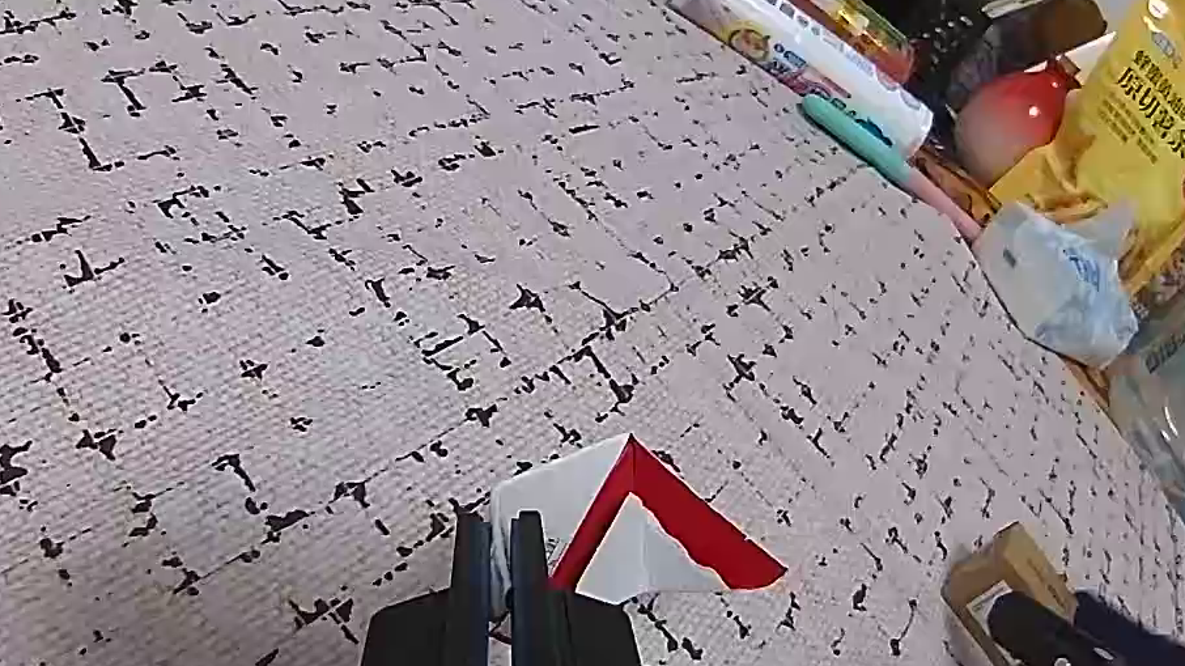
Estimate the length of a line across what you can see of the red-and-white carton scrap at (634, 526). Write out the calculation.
Actual size ≈ 3.0 cm
Edges: (625, 435), (642, 593)
Apparent size = sqrt((642 - 625)^2 + (593 - 435)^2) = 159 px
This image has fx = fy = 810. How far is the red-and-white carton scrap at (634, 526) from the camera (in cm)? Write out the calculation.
Depth = focal length * actual size / apparent size = 810 * 3.0 / 159 = 15.3 cm
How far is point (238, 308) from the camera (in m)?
0.201
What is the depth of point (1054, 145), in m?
0.559
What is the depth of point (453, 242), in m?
0.253
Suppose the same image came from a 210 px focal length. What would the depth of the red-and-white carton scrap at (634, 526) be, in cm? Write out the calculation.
Depth = focal length * actual size / apparent size = 210 * 3.0 / 159 = 4.0 cm
